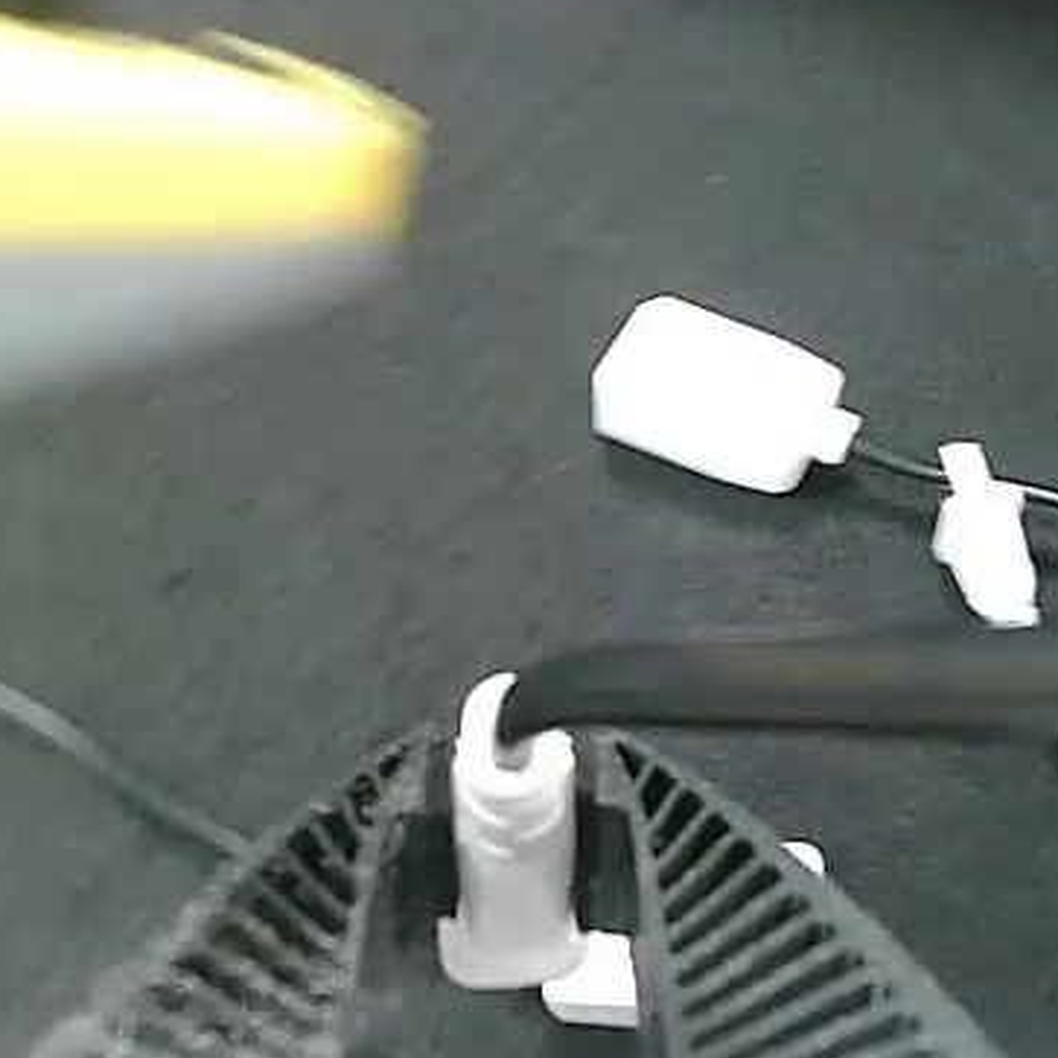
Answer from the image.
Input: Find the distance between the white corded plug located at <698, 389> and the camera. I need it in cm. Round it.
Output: 29 cm
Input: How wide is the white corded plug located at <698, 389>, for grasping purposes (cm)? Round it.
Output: 4 cm
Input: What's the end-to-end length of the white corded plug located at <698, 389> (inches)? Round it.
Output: 2 in
